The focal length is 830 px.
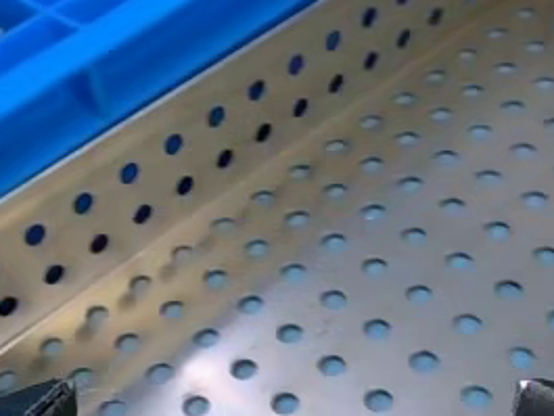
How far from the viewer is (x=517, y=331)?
0.195 m

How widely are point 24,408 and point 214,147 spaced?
0.155 meters

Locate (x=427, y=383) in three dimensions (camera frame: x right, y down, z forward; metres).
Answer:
(0.034, 0.040, 0.188)

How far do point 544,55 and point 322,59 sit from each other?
0.234 feet

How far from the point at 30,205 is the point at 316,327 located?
0.076 metres

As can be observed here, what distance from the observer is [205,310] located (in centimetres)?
21.2

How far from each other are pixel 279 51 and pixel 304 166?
0.034m

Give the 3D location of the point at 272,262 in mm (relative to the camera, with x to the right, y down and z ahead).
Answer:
(-1, 15, 221)

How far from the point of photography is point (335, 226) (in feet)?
0.747

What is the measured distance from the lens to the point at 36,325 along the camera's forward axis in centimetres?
21.4

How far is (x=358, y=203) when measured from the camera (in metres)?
0.233

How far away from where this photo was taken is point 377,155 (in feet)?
0.809

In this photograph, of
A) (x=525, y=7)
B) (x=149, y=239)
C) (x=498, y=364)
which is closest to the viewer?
(x=498, y=364)

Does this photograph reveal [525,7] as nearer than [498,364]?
No

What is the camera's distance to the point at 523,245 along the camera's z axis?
0.705 ft

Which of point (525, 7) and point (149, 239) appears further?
point (525, 7)

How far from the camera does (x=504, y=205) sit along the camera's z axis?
0.226 metres

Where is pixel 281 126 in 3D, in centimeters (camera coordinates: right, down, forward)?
(0.1, -2.3, 24.9)

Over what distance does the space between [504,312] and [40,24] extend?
6.46 inches

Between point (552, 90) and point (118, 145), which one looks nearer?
point (118, 145)

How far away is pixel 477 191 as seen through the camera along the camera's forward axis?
0.231m

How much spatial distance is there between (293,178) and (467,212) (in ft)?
0.164

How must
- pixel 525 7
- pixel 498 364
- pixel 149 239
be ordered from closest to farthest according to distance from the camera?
1. pixel 498 364
2. pixel 149 239
3. pixel 525 7
